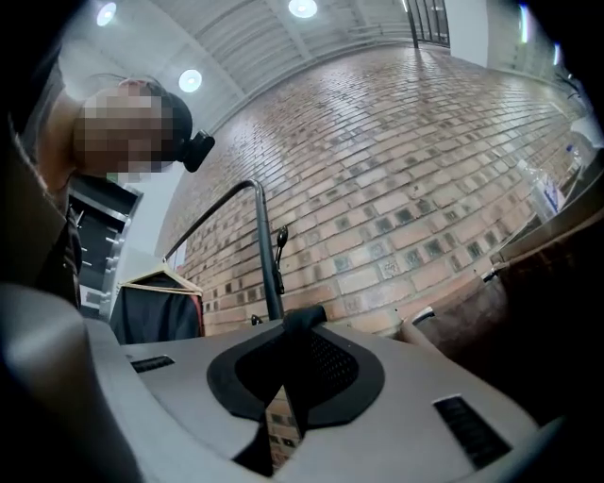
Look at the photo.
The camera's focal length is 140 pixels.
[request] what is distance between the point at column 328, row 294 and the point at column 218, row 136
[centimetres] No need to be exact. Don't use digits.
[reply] three hundred twenty-eight centimetres
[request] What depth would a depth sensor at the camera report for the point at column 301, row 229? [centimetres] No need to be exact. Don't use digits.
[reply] fifty-two centimetres
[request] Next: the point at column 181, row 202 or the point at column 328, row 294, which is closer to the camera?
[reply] the point at column 328, row 294
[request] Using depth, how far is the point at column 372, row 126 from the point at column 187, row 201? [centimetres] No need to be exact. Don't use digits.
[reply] one hundred ninety-three centimetres
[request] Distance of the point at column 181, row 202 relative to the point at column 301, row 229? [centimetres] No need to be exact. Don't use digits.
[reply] two hundred one centimetres
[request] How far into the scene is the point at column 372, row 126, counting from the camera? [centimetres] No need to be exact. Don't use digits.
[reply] fifty-five centimetres
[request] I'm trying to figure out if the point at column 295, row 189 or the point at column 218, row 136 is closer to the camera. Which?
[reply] the point at column 295, row 189
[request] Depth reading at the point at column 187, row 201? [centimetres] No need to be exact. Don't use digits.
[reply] one hundred forty-two centimetres
